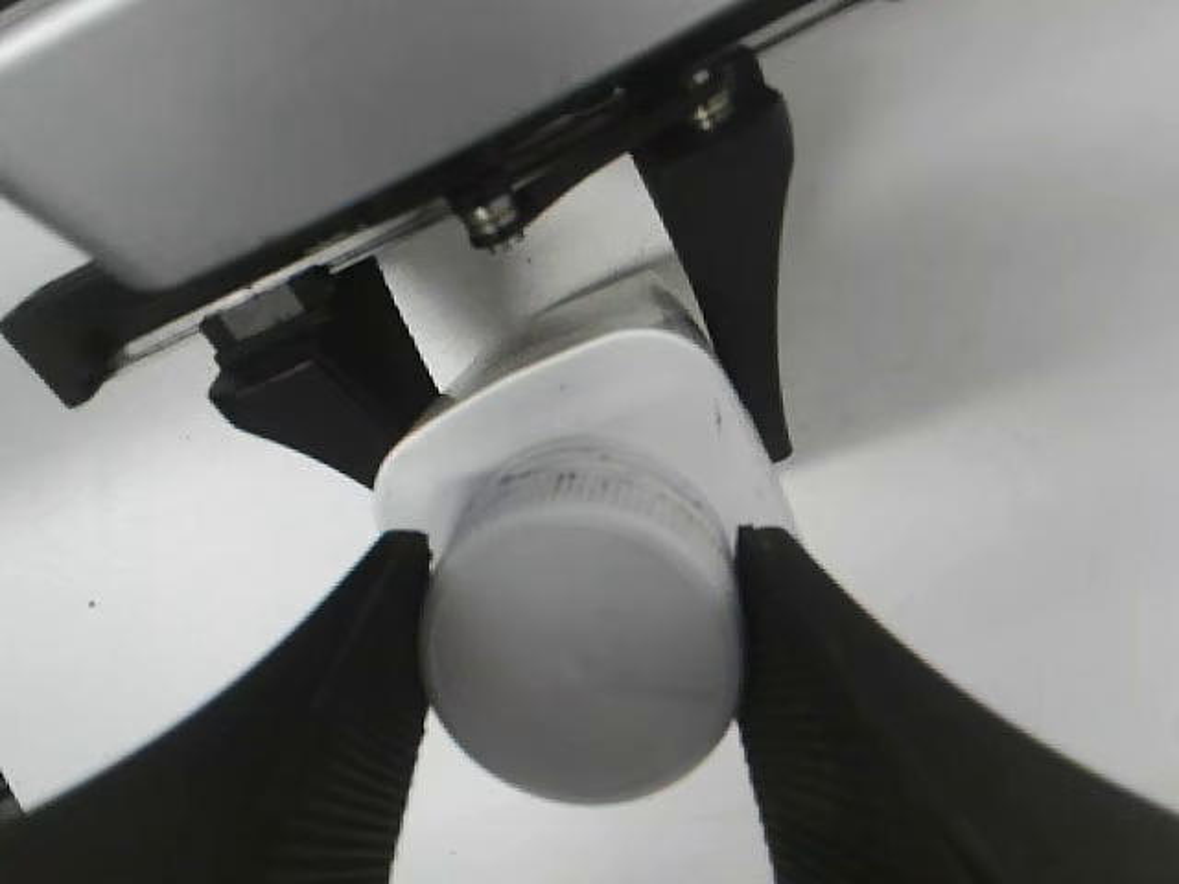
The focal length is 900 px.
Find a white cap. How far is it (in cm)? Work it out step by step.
Pixel: (583, 625)
Edges: (582, 442), (582, 802)
Span in pixels = 802 - 442 = 360 px
Real span: about 4.2 cm
Depth = focal length * real span / span in pixels = 900 * 4.2 / 360 = 10.5 cm
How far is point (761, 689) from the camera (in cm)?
10.5
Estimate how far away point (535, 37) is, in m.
0.062
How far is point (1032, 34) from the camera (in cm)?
20.1
